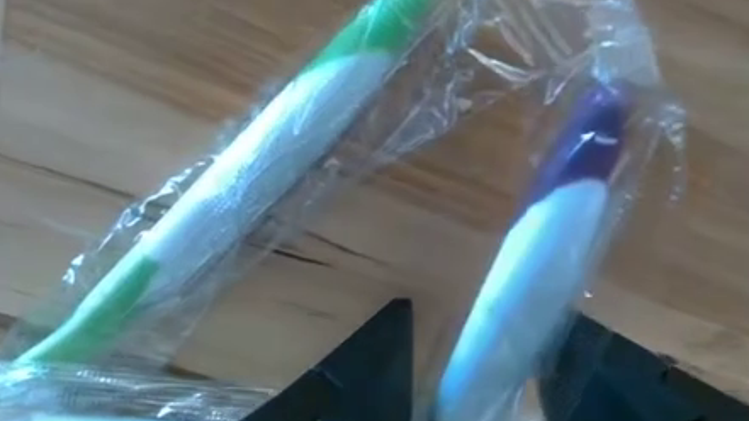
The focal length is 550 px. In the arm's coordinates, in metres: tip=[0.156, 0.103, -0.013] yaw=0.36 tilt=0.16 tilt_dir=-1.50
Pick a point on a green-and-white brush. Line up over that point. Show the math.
Green-and-white brush: pixel (240, 172)
Spot straight below the gripper: (482, 315)
Error right in the image ≈ -0.041 m
Error up in the image ≈ 0.034 m
Image right, in the arm's axes = (cos(yaw), sin(yaw)) = (cos(0.36), sin(0.36)) = (0.936, 0.352)
Image up, in the arm's axes = (-sin(yaw), cos(yaw)) = (-0.352, 0.936)
Move = error right × image right + error up × image up = -0.041 × (0.936, 0.352) + 0.034 × (-0.352, 0.936) = (-0.050, 0.017) m
New position = tip + move = (0.156, 0.103) + (-0.050, 0.017) = (0.106, 0.120) m
Length of the move = √((-0.050)² + 0.017²) = 0.053 m
Lined up already (within 0.02 m)? 0.053 ≥ 0.02, so no
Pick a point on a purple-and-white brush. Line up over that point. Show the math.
Purple-and-white brush: pixel (529, 280)
Spot straight below the gripper: (482, 315)
Error right in the image ≈ 0.007 m
Error up in the image ≈ 0.018 m
Image right, in the arm's axes = (cos(yaw), sin(yaw)) = (cos(0.36), sin(0.36)) = (0.936, 0.352)
Image up, in the arm's axes = (-sin(yaw), cos(yaw)) = (-0.352, 0.936)
Move = error right × image right + error up × image up = 0.007 × (0.936, 0.352) + 0.018 × (-0.352, 0.936) = (0.000, 0.019) m
New position = tip + move = (0.156, 0.103) + (0.000, 0.019) = (0.156, 0.122) m
Length of the move = √(0.000² + 0.019²) = 0.019 m
Lined up already (within 0.02 m)? 0.019 < 0.02, so yes
